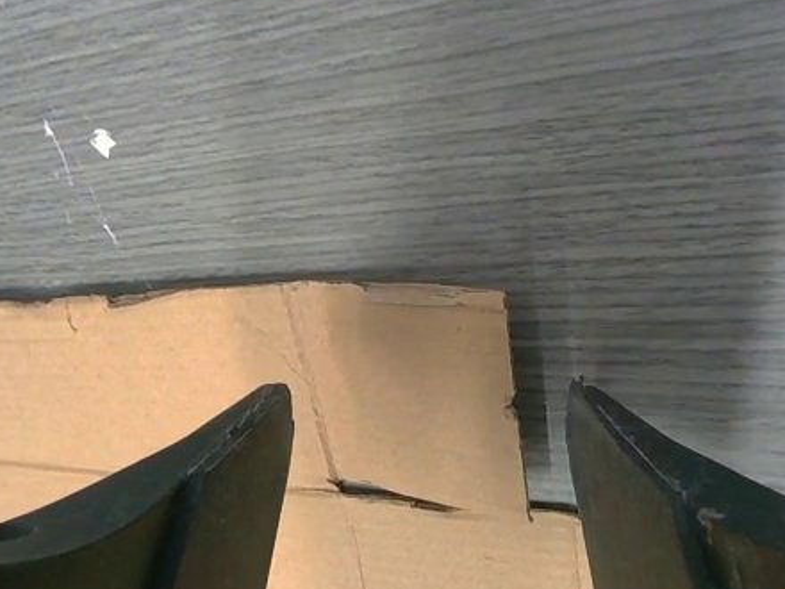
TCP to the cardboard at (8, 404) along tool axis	4.2 centimetres
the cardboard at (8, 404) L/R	left
